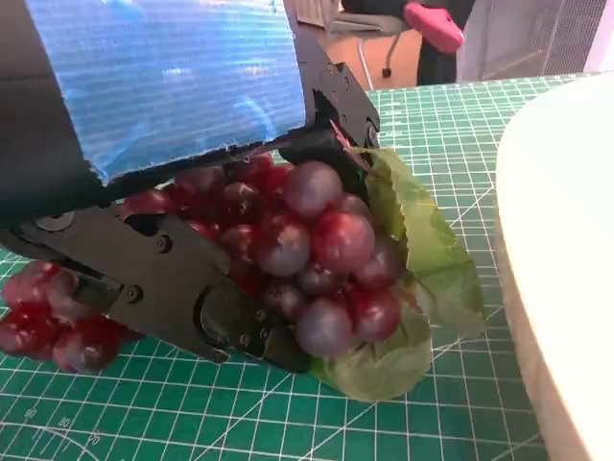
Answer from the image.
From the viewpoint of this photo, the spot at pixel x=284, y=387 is 13.5 cm away.
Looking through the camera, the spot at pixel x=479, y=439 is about 11.4 cm away.
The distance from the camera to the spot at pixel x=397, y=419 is 12.1 cm.
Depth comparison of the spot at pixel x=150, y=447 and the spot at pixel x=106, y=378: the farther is the spot at pixel x=106, y=378.
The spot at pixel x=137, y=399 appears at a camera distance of 13.9 cm.
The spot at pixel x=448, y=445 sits 11.4 cm from the camera.
